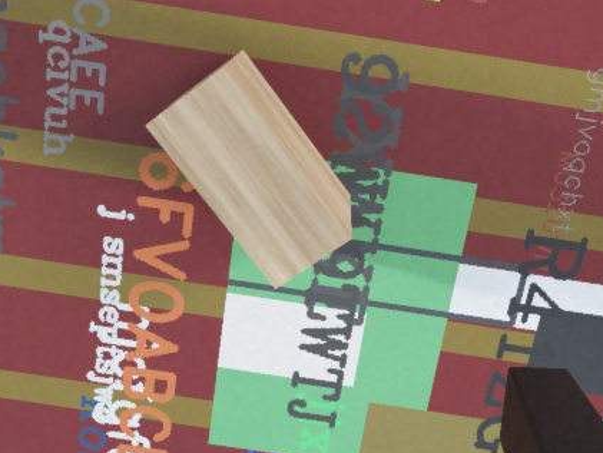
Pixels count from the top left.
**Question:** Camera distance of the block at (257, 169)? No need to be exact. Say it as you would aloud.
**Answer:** Twenty-one centimetres.

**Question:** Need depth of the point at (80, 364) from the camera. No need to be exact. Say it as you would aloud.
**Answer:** Twenty-eight centimetres.

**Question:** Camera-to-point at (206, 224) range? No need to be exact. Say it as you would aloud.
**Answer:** Twenty-six centimetres.

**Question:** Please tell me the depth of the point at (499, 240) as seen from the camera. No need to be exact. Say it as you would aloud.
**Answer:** Twenty-six centimetres.

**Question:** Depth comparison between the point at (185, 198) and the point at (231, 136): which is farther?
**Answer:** The point at (185, 198).

